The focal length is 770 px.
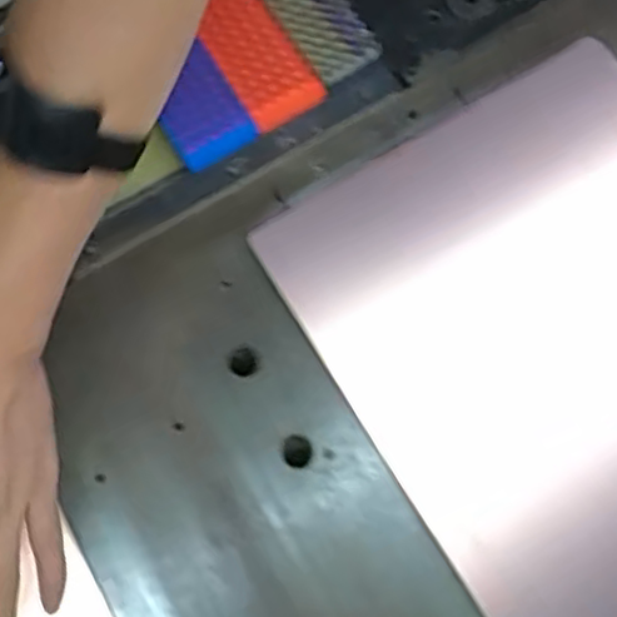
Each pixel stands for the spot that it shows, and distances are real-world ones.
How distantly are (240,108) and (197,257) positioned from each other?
107 mm

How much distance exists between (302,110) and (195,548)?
28.4 cm

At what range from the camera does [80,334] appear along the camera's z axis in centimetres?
49.3

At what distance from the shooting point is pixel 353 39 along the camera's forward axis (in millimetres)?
531

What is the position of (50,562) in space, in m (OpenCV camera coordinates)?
(-0.136, 0.130, 0.416)

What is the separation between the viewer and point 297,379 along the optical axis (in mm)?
507

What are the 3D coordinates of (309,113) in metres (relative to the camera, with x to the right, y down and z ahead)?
(0.000, -0.136, 0.536)

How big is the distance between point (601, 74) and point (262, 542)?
382 millimetres

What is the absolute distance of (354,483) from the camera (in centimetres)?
50.2

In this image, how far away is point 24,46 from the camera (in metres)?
0.29

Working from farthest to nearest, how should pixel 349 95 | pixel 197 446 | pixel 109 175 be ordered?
pixel 349 95, pixel 197 446, pixel 109 175

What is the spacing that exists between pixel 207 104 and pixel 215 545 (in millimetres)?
275

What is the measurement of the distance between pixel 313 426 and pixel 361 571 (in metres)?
0.08

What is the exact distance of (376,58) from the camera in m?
0.54

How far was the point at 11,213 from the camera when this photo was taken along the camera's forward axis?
1.065ft

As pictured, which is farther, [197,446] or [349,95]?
[349,95]

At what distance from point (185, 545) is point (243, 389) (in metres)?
0.09

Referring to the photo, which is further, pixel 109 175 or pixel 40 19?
pixel 109 175

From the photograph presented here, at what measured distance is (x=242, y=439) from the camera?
0.50 metres

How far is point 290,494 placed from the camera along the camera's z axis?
0.50m

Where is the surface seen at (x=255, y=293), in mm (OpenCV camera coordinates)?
(-36, -11, 509)

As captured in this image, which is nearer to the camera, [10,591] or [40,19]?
[40,19]

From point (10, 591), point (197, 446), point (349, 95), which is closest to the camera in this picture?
point (10, 591)
